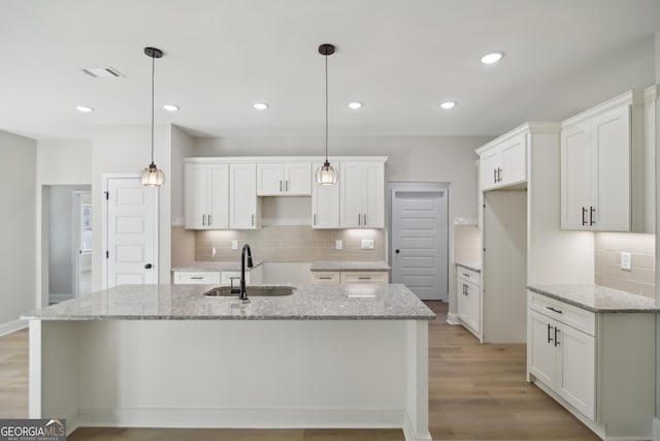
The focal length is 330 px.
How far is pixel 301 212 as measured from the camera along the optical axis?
4.86 meters

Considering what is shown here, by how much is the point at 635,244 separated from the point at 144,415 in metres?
3.97

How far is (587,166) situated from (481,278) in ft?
5.74

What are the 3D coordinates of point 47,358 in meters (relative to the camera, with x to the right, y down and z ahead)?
(-1.81, 0.89, 2.12)

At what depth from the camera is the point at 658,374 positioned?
223 cm

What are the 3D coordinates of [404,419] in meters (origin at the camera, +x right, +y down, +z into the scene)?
(0.52, 1.38, 2.30)

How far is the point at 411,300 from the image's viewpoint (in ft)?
7.59

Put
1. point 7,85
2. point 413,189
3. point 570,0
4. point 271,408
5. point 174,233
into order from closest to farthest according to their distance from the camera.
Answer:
point 570,0 → point 271,408 → point 7,85 → point 174,233 → point 413,189

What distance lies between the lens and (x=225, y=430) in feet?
7.63

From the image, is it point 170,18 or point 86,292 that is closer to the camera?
point 170,18

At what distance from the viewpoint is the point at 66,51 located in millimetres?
2463

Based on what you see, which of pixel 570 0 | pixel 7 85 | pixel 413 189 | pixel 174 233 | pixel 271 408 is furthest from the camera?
pixel 413 189

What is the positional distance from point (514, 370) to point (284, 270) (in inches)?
120

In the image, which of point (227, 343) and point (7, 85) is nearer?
point (227, 343)

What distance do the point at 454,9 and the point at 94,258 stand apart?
4.69 m

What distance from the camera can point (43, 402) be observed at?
2.10 meters

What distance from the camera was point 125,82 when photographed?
9.88 feet

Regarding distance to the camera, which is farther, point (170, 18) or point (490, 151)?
point (490, 151)

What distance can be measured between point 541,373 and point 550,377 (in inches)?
4.7

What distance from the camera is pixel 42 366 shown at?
209 cm

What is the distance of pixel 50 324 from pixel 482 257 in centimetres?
408

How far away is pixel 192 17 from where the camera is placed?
6.75 feet

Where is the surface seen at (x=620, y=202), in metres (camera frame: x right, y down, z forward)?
(2.13, -0.13, 2.43)
